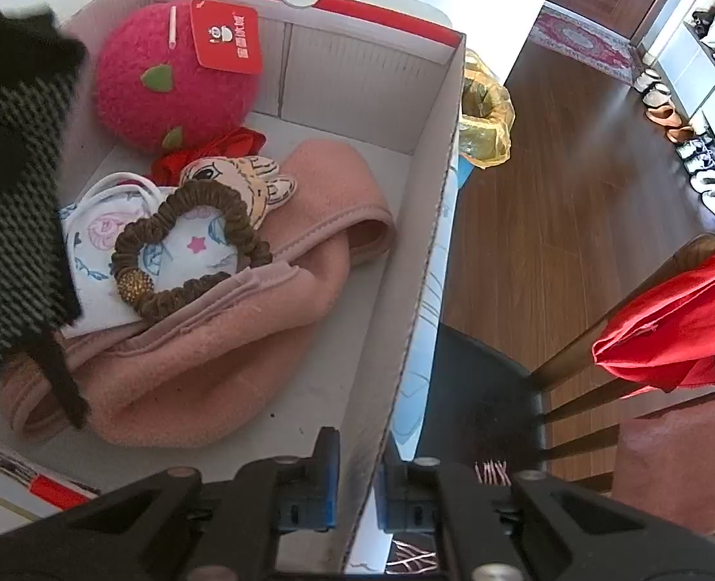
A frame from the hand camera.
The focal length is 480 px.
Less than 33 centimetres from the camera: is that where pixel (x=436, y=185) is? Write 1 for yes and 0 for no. 1
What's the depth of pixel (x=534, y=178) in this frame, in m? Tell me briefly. From where the picture was taken, pixel (x=534, y=178) is about 1.503 metres away.
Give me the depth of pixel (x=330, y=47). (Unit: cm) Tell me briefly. The depth of pixel (x=330, y=47) is 27.1 centimetres.
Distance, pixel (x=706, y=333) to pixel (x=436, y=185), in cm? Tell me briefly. From pixel (x=706, y=333) to pixel (x=436, y=185) it is 33.4 centimetres.
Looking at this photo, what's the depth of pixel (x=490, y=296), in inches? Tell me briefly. The depth of pixel (x=490, y=296) is 48.0 inches.
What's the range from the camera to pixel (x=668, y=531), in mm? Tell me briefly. In camera coordinates, pixel (x=668, y=531) has a depth of 56 millimetres.
